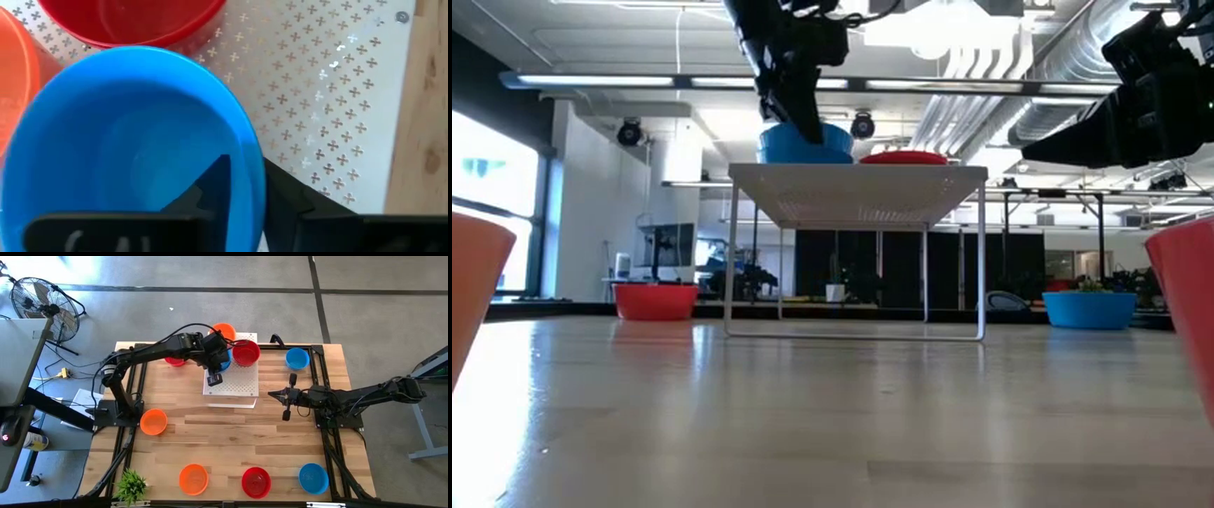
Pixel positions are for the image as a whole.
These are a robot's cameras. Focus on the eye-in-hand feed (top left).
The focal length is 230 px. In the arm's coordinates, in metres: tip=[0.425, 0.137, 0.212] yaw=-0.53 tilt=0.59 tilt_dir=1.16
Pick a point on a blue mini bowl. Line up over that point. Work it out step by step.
Blue mini bowl: at (126, 154)
Where the gripper would land: (246, 173)
Gap right in the picture ~ -0.069 m
Gap up in the picture ~ 0.008 m
Picture right, in the arm's axes = (cos(yaw), sin(yaw)) = (cos(-0.53), sin(-0.53)) = (0.863, -0.506)
Picture up, in the arm's axes = (-sin(yaw), cos(yaw)) = (0.506, 0.863)
Move = gap right * picture right + gap up * picture up = -0.069 * (0.863, -0.506) + 0.008 * (0.506, 0.863) = (-0.055, 0.042) m
Goal = tip + move = (0.425, 0.137) + (-0.055, 0.042) = (0.370, 0.179) m
Length of the move = sqrt((-0.055)**2 + 0.042**2) = 0.069 m
Lined up to begin with (within 0.02 m)? 0.069 >= 0.02, so no
